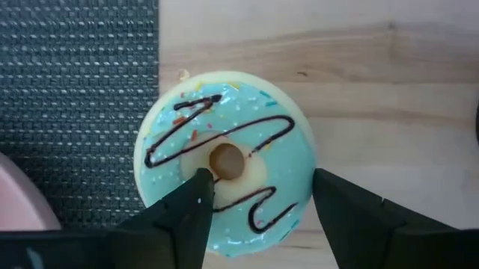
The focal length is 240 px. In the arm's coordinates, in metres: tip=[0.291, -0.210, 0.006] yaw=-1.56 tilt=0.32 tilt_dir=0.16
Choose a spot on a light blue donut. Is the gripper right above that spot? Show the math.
Light blue donut: pixel (224, 161)
Going straight down, the gripper lands at: (263, 177)
Gap right in the image: about -0.017 m
Gap up in the image: about 0.008 m
Image right, in the arm's axes = (cos(yaw), sin(yaw)) = (cos(-1.56), sin(-1.56)) = (0.011, -1.000)
Image up, in the arm's axes = (-sin(yaw), cos(yaw)) = (1.000, 0.011)
Move = gap right * image right + gap up * image up = -0.017 * (0.011, -1.000) + 0.008 * (1.000, 0.011) = (0.008, 0.017) m
New position = tip + move = (0.291, -0.210) + (0.008, 0.017) = (0.299, -0.193) m
Length of the move = sqrt(0.008^2 + 0.017^2) = 0.019 m
Lined up (within 0.02 m)? 0.019 < 0.02, so yes
